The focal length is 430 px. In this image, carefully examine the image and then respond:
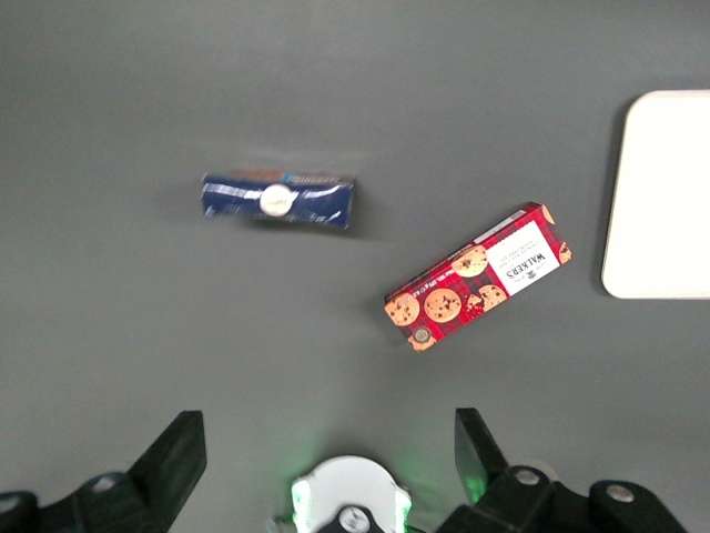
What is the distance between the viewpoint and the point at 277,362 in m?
0.616

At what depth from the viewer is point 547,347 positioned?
60.4 centimetres

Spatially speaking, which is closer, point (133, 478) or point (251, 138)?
point (133, 478)

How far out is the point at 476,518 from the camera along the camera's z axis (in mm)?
83

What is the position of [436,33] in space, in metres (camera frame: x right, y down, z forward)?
(0.089, -0.270, 0.485)

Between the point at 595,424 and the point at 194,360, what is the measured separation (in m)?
0.596

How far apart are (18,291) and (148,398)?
226 millimetres

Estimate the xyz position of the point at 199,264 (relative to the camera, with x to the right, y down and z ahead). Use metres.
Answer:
(-0.211, -0.010, 0.569)

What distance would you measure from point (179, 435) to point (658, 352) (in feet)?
2.205

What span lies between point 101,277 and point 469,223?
490 millimetres

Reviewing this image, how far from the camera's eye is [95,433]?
64.2cm

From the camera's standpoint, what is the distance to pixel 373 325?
596 mm

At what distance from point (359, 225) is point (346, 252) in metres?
0.040

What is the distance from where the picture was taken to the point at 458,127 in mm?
514

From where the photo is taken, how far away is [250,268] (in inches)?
22.51

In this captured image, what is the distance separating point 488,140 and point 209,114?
13.17 inches

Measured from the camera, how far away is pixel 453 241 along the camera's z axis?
0.555 meters

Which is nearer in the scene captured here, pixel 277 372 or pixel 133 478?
pixel 133 478

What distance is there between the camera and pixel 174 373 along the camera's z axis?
61.6 cm

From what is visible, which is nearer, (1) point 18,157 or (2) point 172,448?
(2) point 172,448

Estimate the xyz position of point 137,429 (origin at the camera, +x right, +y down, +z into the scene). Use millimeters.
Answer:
(-331, 235, 640)
